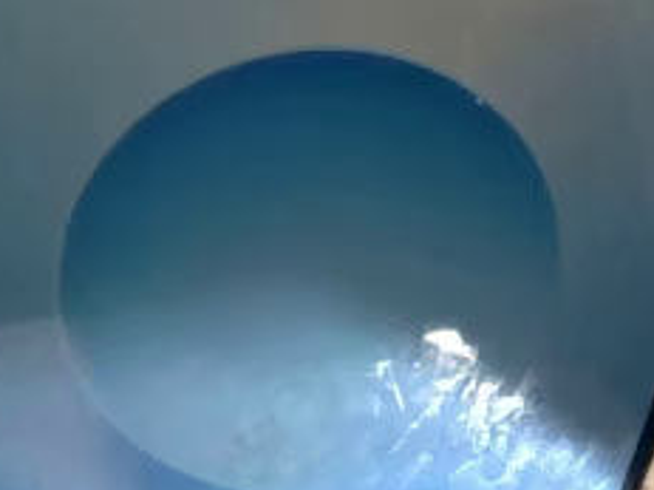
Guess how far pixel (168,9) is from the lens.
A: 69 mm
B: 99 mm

A: 69 mm

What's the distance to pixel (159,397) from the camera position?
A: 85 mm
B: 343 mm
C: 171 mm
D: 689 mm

A: 85 mm

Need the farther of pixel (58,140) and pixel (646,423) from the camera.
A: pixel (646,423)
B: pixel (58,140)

A: pixel (646,423)

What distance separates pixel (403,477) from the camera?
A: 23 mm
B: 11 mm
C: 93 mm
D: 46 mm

C: 93 mm

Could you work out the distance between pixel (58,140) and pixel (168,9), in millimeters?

14 mm

